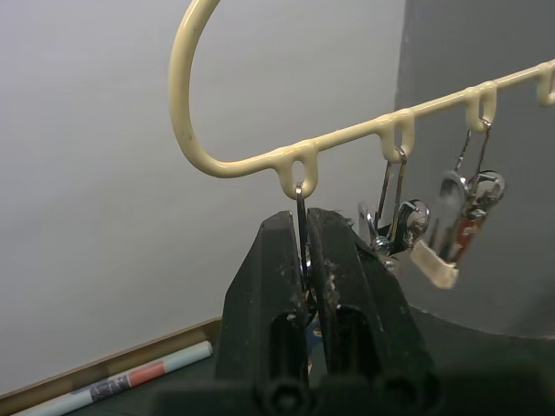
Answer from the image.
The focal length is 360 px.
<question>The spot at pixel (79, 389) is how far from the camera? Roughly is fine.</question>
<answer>Depth: 939 millimetres.</answer>
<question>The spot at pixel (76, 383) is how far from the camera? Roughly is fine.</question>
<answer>Depth: 949 millimetres.</answer>
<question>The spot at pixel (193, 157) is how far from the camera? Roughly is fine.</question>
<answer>Depth: 97 millimetres.</answer>
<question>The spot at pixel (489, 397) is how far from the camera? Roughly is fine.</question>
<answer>Depth: 46 millimetres.</answer>
